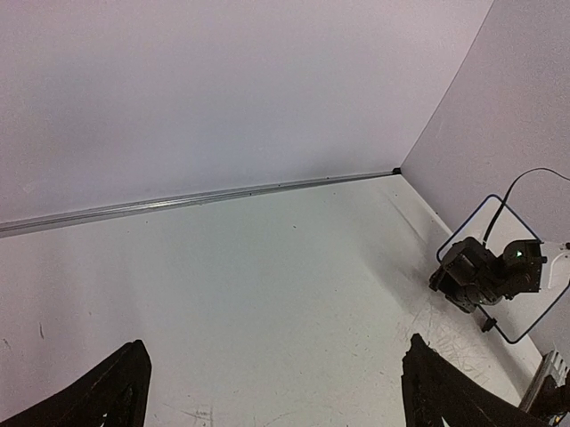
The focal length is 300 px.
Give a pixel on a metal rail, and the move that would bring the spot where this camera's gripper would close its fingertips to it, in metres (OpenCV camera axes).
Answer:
(205,197), offset (-0.147, -0.072, 0.513)

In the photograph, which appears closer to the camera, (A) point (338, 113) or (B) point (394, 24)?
(B) point (394, 24)

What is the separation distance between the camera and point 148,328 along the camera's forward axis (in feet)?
1.266

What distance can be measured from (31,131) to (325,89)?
530 mm

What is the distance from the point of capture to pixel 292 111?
1.870 ft

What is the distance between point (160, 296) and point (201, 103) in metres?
0.316

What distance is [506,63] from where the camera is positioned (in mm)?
557

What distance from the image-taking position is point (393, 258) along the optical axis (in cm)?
62.4

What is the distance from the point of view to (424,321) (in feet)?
1.719

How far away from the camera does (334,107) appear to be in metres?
0.610

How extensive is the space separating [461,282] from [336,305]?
0.218 meters

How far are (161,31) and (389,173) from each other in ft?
2.526

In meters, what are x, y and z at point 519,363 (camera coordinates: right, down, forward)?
(0.573, 0.368, 0.491)

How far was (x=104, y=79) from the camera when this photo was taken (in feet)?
1.185

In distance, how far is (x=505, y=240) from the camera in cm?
54.2

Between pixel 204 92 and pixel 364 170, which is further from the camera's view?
pixel 364 170

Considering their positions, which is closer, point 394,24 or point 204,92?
point 204,92

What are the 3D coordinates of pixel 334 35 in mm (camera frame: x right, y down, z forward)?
(101, -306, 471)
